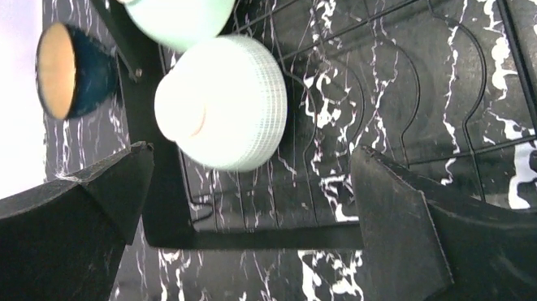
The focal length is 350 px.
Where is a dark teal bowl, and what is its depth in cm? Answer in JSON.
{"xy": [75, 63], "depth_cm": 38.7}
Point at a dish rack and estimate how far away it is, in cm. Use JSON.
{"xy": [198, 213], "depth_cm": 36.7}
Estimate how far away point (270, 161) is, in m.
0.304
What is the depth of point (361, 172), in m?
0.132
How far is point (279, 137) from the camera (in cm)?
25.9
